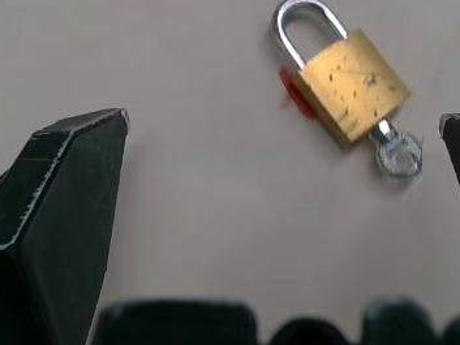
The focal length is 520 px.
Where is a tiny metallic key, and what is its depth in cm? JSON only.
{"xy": [352, 89], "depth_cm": 13.1}
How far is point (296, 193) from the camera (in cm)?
12.2
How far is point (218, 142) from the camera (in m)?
0.12
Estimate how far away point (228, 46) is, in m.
0.13
